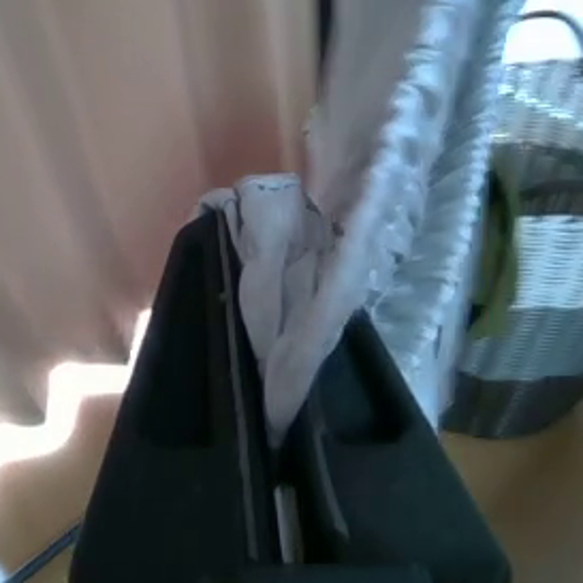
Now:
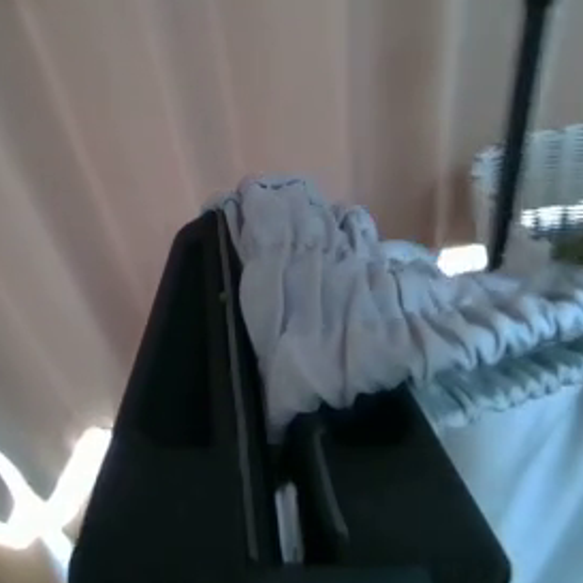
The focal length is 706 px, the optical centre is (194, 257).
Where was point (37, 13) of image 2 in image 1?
out of view
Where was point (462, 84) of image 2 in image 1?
[290, 52]
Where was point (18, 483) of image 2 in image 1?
out of view
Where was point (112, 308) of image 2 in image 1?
out of view
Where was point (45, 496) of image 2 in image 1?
out of view
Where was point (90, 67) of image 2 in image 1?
out of view
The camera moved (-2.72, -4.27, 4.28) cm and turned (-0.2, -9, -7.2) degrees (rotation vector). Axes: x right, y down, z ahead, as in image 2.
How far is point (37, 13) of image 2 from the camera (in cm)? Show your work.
Same point in image 1: out of view, so can't triangulate
Depth by eye ≈ 70.6 cm
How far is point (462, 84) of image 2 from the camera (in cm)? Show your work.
Same point in image 1: (290, 52)
Lens distortion: small
Corrected for the turn = (290, 52) rotated by (0.2, 9, 7.2) degrees = (433, 63)
Shift in x = 433 - 462 = -29 px
Pixels from centre = 433 - 194 = 239 px
Depth = (focal length · move right - pixels from centre · move ahead) / shift = (706 · (-2.72) - 239 · 4.28) / (-29) = (-1920.32 - 1022.92) / (-29) = -2943.24 / (-29) = 101.5 cm
